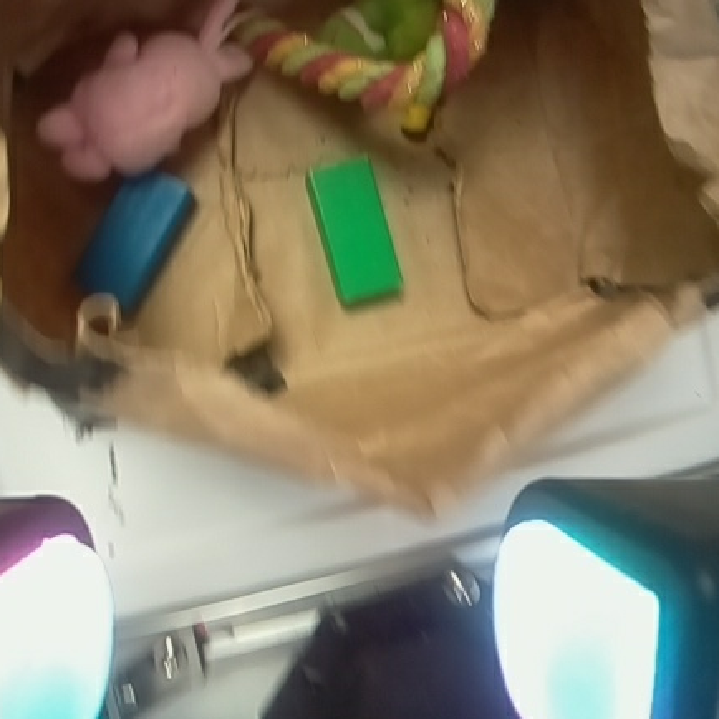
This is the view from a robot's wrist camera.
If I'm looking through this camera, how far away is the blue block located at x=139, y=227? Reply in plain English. The z-distance from the camera to the blue block located at x=139, y=227 is 0.265m.
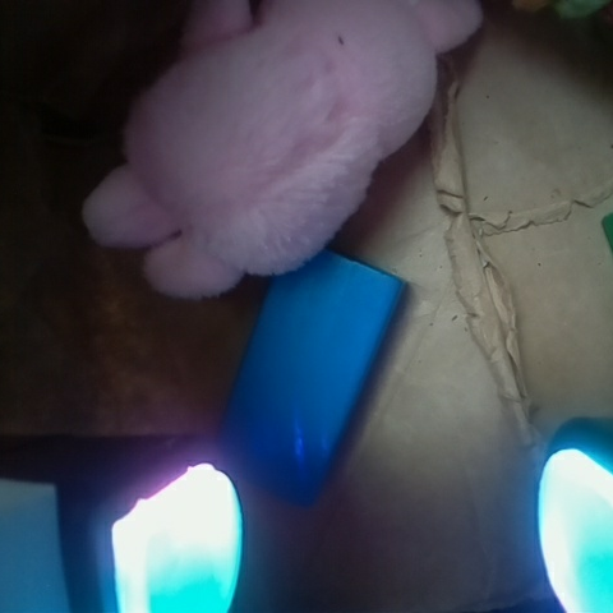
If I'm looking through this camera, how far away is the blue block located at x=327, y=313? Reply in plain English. The z-distance from the camera to the blue block located at x=327, y=313 is 0.115m.
